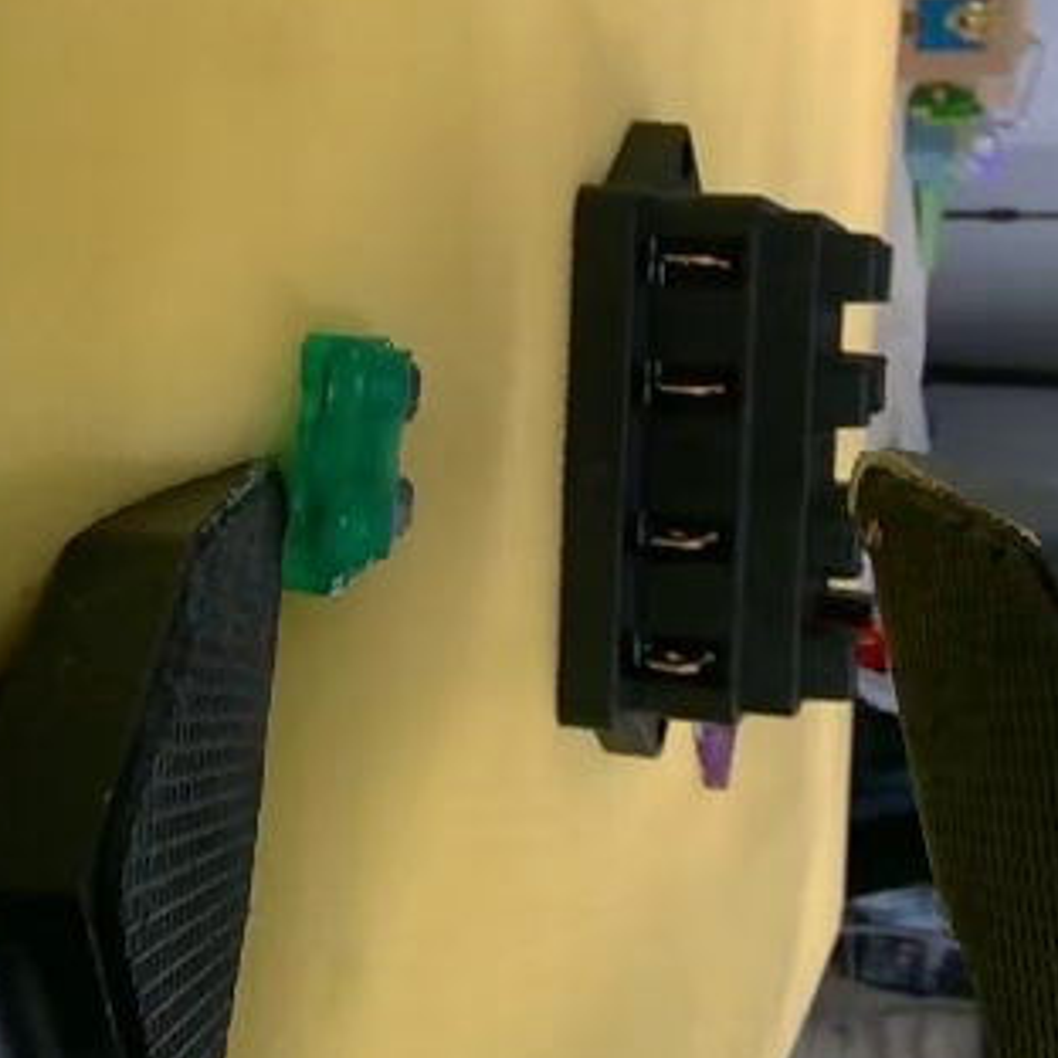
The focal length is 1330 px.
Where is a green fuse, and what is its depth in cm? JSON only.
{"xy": [350, 500], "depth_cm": 10.1}
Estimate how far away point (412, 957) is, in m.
0.124
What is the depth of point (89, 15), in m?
0.079
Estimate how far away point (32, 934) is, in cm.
5.7
